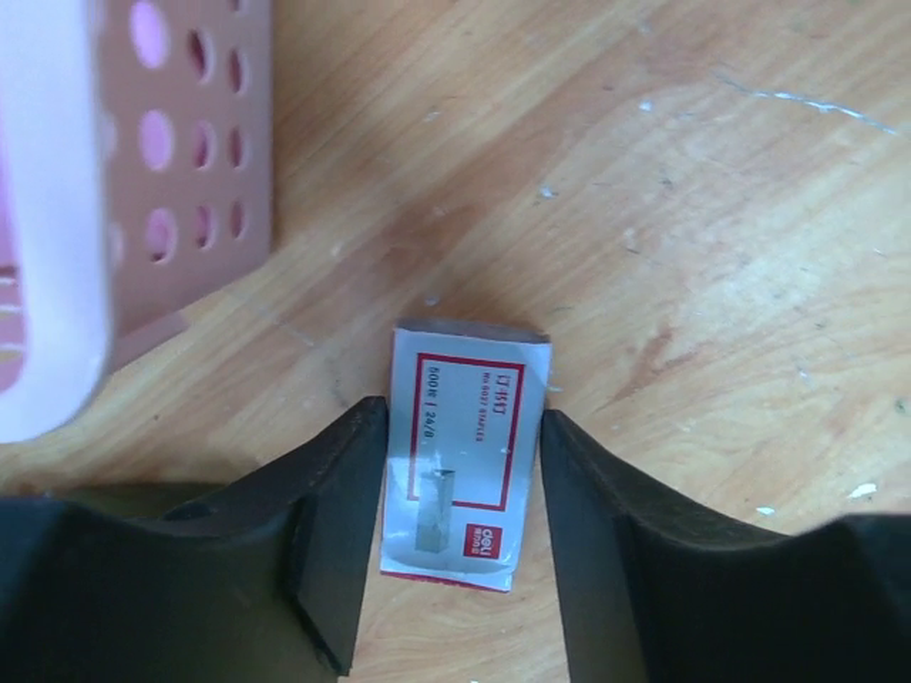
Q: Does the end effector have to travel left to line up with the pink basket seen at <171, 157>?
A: yep
